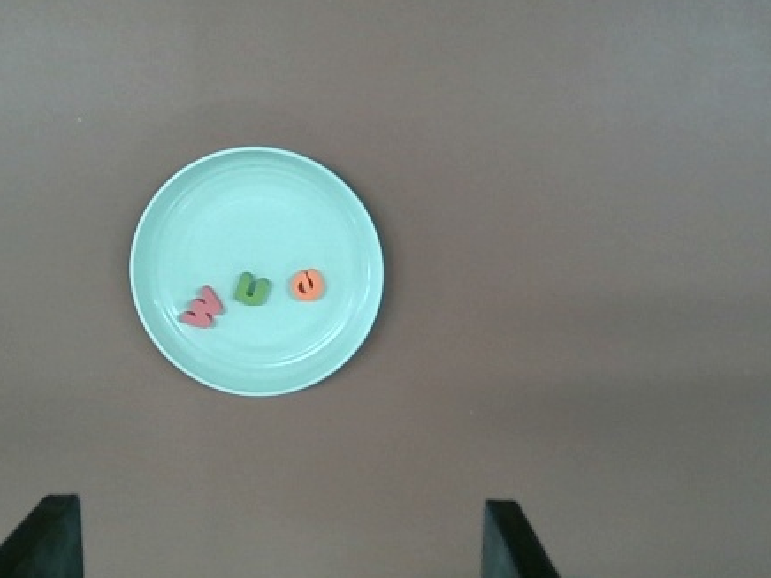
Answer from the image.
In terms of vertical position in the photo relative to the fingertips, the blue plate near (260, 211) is further up.
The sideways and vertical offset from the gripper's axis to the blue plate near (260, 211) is 0.04 m left and 0.06 m up.
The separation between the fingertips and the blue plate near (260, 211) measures 0.40 m.
